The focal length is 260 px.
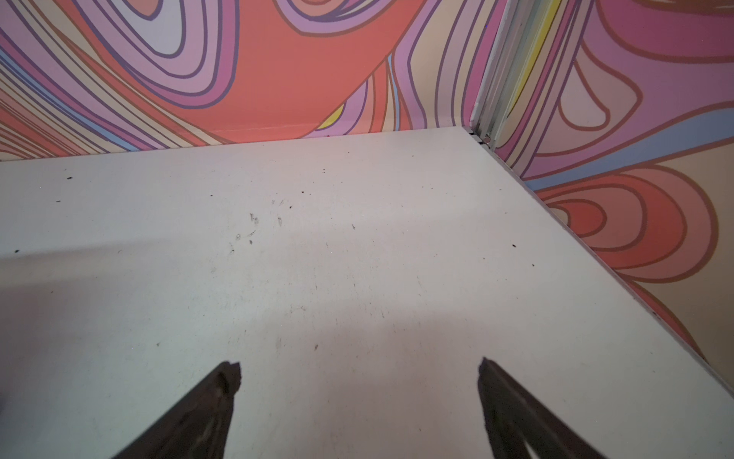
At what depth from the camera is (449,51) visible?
1.211 feet

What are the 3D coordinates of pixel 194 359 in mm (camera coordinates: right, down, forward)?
(-104, 81, 169)

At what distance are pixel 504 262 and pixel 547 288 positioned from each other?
0.115 feet

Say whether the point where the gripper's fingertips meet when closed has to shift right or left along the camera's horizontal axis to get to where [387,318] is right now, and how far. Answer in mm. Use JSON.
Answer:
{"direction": "right", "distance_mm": 27}

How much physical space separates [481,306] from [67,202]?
427 millimetres

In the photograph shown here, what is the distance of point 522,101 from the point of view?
0.38 meters

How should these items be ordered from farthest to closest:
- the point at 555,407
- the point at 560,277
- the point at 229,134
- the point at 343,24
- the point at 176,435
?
the point at 229,134, the point at 343,24, the point at 560,277, the point at 555,407, the point at 176,435

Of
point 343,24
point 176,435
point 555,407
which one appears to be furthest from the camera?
point 343,24

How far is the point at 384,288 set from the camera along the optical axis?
0.21 m

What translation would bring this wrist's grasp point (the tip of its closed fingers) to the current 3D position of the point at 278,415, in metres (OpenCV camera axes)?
(-0.041, 0.051, 0.054)

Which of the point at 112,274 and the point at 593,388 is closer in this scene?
the point at 593,388

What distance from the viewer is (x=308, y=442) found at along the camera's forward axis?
0.14 m

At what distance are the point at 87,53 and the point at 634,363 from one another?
23.62 inches

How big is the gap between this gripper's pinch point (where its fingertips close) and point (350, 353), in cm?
8.2

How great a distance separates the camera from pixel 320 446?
0.14 meters

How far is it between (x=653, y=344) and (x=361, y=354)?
0.20 meters

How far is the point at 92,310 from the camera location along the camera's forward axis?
0.19 meters

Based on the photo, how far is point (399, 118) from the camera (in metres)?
0.42

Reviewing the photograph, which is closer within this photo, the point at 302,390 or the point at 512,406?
the point at 512,406

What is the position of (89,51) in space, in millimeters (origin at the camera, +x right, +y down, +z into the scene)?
(-319, -203, 311)

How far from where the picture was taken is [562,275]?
0.21 metres

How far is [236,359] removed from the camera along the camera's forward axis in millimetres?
169

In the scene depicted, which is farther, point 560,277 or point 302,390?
point 560,277

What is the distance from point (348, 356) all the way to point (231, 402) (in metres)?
0.09

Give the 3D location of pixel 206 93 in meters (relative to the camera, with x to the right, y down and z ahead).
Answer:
(-0.203, -0.176, 0.358)

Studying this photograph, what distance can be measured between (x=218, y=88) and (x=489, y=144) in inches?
16.90

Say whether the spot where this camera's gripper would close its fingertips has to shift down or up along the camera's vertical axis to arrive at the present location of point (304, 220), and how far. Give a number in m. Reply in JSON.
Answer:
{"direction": "up", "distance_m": 0.058}
